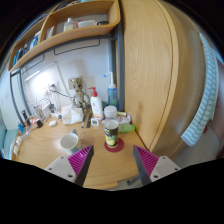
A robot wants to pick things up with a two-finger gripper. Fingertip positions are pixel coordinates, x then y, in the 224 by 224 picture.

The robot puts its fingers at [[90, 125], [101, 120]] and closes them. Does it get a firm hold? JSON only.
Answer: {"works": false, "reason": "blocked"}

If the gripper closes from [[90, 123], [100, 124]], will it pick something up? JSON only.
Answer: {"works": true}

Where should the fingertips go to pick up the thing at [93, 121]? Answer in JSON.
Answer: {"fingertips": [[89, 121], [102, 125]]}

